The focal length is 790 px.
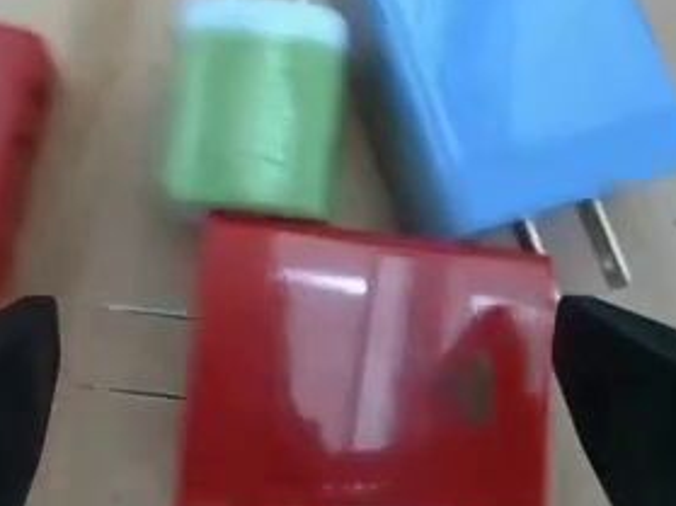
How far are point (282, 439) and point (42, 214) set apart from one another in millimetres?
62

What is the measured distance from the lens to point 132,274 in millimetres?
140

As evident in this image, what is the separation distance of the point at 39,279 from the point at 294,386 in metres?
0.055

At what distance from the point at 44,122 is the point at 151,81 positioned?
0.071ft

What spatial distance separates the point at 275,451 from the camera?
11.1 centimetres

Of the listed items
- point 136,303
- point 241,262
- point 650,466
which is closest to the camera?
point 650,466

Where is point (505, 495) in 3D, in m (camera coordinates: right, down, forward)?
(0.022, 0.033, 0.115)

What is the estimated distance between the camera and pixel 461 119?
12.2 centimetres

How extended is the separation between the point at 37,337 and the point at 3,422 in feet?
0.043

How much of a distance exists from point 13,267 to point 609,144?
102 mm

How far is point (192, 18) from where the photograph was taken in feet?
0.373

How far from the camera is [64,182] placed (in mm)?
139

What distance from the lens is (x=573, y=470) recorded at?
150 mm

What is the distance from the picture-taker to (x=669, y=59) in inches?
6.46

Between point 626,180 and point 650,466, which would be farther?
point 626,180

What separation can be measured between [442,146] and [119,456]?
0.249 ft

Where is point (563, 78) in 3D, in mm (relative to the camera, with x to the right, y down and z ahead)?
(35, -27, 127)

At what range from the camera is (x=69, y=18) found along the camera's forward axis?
0.467 ft

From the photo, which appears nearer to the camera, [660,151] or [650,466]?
[650,466]

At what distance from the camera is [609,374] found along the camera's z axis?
0.321 ft

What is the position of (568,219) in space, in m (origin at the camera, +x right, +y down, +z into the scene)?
(0.043, -0.007, 0.155)

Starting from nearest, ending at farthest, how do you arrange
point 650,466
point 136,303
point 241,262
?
point 650,466
point 241,262
point 136,303
